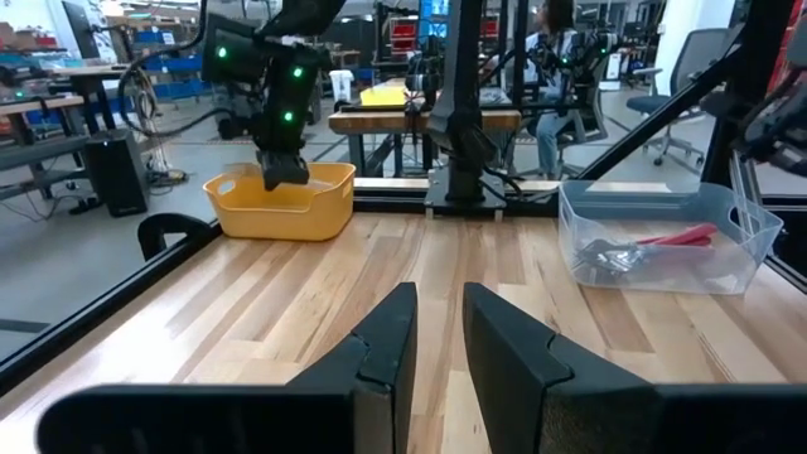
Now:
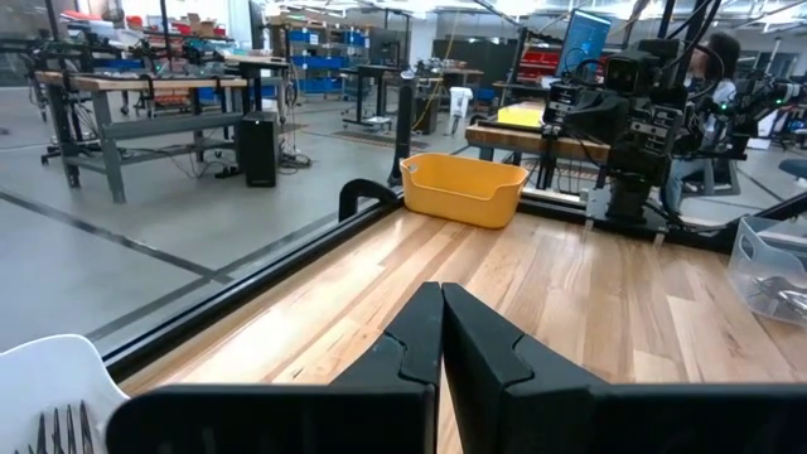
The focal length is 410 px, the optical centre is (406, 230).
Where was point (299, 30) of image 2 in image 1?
[148, 30]
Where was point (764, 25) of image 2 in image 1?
out of view
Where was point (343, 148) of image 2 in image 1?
[222, 154]
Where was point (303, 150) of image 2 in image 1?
[176, 164]
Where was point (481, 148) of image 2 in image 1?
[348, 136]
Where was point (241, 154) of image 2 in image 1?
[96, 182]
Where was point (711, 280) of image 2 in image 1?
[545, 254]
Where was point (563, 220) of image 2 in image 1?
[405, 212]
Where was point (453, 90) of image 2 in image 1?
[332, 74]
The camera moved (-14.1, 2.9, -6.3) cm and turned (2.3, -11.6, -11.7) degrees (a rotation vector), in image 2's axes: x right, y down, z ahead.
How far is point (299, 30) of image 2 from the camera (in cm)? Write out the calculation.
In image 1: (148, 30)
Lens distortion: small
Without the rotation = (148, 30) rotated by (-2.3, 11.6, 11.7) degrees = (293, 31)
Shift in x = 293 − 299 = -6 px, too small to triangulate
Depth ≈ 549.3 cm
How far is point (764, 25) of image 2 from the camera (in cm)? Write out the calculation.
In image 1: out of view, so can't triangulate
Depth ≈ 408.2 cm
